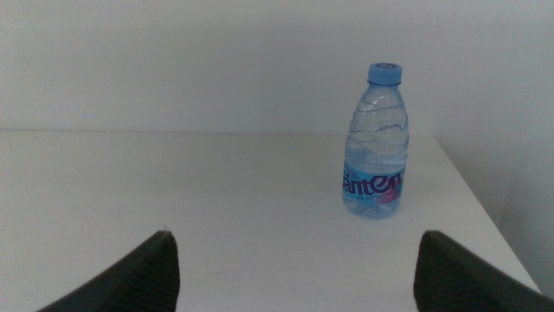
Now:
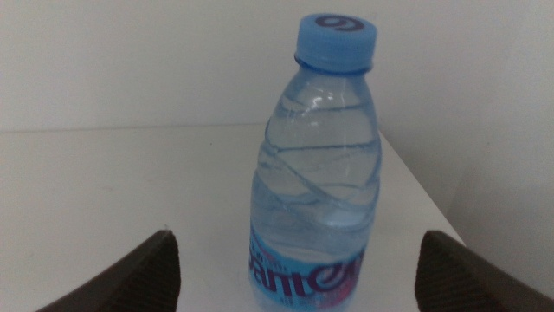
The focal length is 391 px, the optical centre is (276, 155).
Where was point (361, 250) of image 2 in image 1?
[398, 173]
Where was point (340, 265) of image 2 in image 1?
[386, 177]
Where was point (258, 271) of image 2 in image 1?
[347, 184]
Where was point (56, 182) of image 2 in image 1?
[239, 156]
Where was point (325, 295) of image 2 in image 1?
[379, 195]
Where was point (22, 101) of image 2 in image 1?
[220, 116]
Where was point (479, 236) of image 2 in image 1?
[521, 229]
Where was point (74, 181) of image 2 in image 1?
[248, 156]
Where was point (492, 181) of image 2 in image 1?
[528, 185]
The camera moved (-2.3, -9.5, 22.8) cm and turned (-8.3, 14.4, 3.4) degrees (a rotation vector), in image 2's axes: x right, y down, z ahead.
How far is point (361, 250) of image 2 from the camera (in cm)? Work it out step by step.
Match in image 1: (398, 173)
Lens distortion: small
With the camera's turn undone = (398, 173) rotated by (8.3, -14.4, -3.4) degrees = (295, 112)
Shift in y = 112 - 250 = -138 px
Pixels from centre = 112 - 155 = -43 px
Depth = (focal length * move down - pixels from centre * move ahead) / shift = (391 * (-9.5) - (-43) * 22.8) / (-138) = (-3714.5 - (-980.4)) / (-138) = -2734.1 / (-138) = 19.8 cm
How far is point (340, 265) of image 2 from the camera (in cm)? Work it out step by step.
Match in image 1: (386, 177)
Lens distortion: small
With the camera's turn undone = (386, 177) rotated by (8.3, -14.4, -3.4) degrees = (284, 117)
Shift in y = 117 - 265 = -148 px
Pixels from centre = 117 - 155 = -38 px
Depth = (focal length * move down - pixels from centre * move ahead) / shift = (391 * (-9.5) - (-38) * 22.8) / (-148) = (-3714.5 - (-866.4)) / (-148) = -2848.1 / (-148) = 19.2 cm
